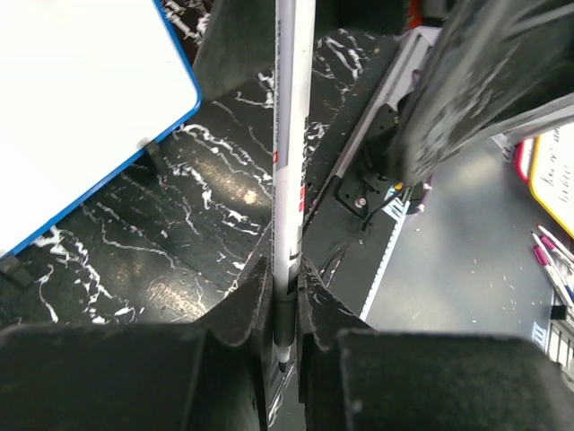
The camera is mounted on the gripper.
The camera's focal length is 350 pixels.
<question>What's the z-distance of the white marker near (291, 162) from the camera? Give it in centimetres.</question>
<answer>The picture puts the white marker near (291, 162) at a depth of 10.2cm.</answer>
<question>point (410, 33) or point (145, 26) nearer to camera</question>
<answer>Comparing point (410, 33) with point (145, 26), the nearer to the camera is point (145, 26).</answer>
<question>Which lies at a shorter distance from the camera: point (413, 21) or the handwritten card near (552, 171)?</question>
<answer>Of point (413, 21) and the handwritten card near (552, 171), the one in front from the camera's view is point (413, 21).</answer>
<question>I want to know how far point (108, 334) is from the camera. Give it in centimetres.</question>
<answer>Seen from the camera, point (108, 334) lies at a depth of 3.5cm.</answer>
